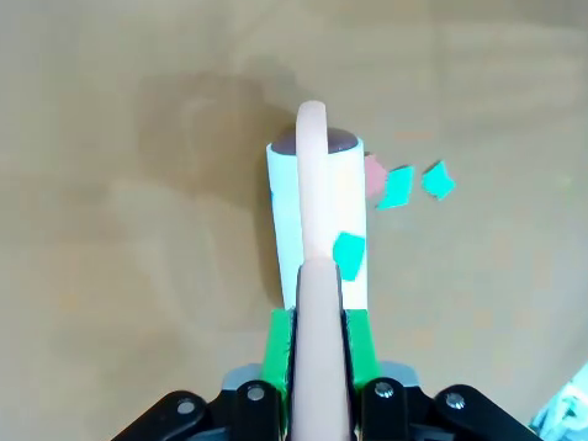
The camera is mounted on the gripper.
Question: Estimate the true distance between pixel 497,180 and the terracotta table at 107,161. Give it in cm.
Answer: The actual distance between pixel 497,180 and the terracotta table at 107,161 is close to 27.0 centimeters.

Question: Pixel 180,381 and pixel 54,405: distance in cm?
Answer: The distance separating pixel 180,381 and pixel 54,405 is roughly 7.2 centimeters.

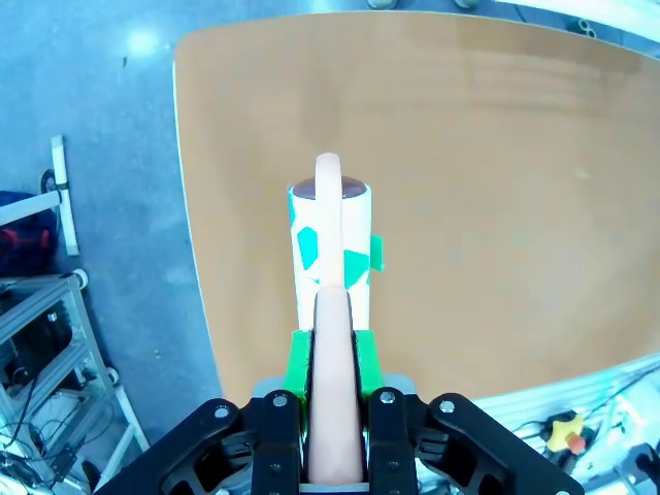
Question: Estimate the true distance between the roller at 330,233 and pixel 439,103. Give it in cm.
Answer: The actual distance between the roller at 330,233 and pixel 439,103 is close to 37.6 centimeters.

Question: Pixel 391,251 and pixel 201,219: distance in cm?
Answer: The distance separating pixel 391,251 and pixel 201,219 is roughly 26.0 centimeters.

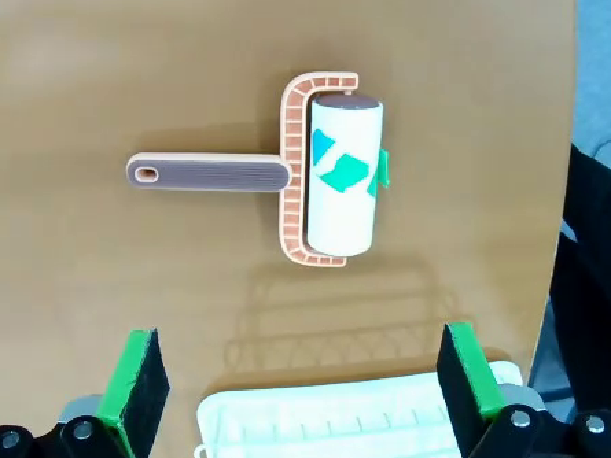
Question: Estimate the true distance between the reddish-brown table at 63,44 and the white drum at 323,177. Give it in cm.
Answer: The actual distance between the reddish-brown table at 63,44 and the white drum at 323,177 is close to 19.9 centimeters.

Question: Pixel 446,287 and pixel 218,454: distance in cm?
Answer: The distance separating pixel 446,287 and pixel 218,454 is roughly 24.2 centimeters.

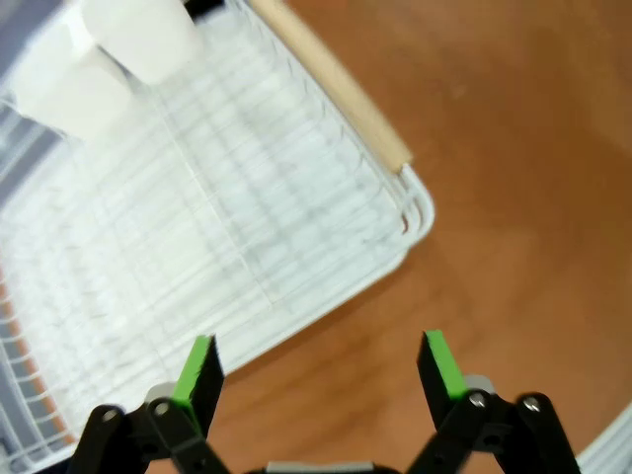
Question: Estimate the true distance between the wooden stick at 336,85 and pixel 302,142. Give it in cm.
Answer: The actual distance between the wooden stick at 336,85 and pixel 302,142 is close to 14.5 centimeters.

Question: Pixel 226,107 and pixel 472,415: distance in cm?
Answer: The distance separating pixel 226,107 and pixel 472,415 is roughly 32.2 centimeters.

